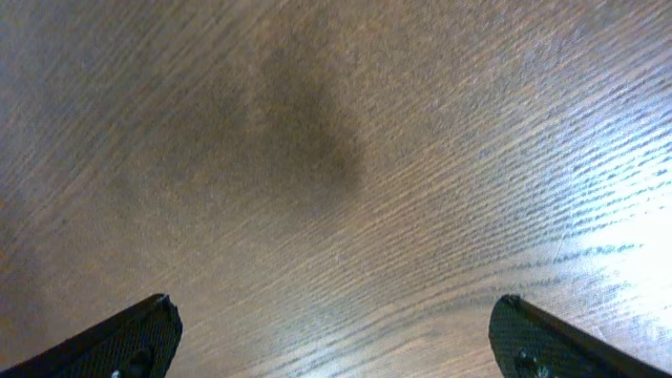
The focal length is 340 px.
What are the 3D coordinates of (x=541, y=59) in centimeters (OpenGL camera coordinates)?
(8.0, 4.9, -12.9)

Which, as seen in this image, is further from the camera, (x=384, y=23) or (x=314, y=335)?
(x=314, y=335)

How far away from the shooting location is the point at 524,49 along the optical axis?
0.129 metres

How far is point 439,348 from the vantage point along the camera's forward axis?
0.177 m

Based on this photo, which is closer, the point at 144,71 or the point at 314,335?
the point at 144,71

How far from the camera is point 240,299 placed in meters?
0.197

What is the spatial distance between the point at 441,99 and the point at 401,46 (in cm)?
2.7

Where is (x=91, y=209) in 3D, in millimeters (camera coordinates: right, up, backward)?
(-144, -13, -202)

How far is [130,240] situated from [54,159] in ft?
0.212

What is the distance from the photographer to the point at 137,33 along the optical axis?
162 millimetres

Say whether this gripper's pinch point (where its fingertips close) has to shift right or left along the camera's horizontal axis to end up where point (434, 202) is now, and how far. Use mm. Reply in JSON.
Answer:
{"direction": "right", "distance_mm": 46}

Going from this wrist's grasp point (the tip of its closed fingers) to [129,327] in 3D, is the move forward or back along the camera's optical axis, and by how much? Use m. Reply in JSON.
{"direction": "back", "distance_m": 0.020}

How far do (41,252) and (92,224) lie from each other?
2.14 inches

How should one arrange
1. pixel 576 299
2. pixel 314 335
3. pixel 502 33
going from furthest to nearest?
1. pixel 314 335
2. pixel 576 299
3. pixel 502 33

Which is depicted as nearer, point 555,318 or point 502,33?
point 555,318

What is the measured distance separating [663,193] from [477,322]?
3.70 inches

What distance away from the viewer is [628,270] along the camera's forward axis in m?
0.145

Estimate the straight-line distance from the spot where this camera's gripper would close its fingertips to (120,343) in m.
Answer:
0.051

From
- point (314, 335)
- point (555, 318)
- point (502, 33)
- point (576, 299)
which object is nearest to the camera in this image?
point (555, 318)

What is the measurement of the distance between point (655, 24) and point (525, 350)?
4.85 inches

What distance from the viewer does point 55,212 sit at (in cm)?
21.0

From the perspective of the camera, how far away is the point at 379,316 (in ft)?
0.589

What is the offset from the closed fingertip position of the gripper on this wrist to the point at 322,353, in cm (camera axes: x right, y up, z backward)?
(-0.6, -6.0, -10.0)

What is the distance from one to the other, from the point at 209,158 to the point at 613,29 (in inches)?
6.97

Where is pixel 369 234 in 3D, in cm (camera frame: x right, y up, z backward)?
(1.8, -2.3, -16.7)

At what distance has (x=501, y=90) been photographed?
0.135 metres

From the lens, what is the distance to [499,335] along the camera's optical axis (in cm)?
9.1
